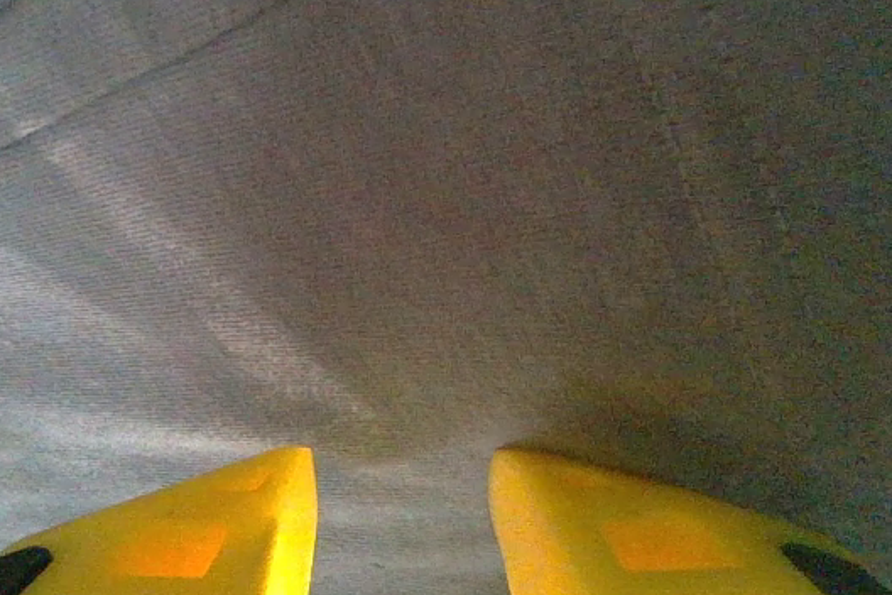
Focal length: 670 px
Estimate the left/right move needed to align the gripper with the grey cloth at (407, 147).
left by 0.1 centimeters
the depth at the grey cloth at (407, 147)?
[A] 14.6 centimeters
[B] 7.0 centimeters
B
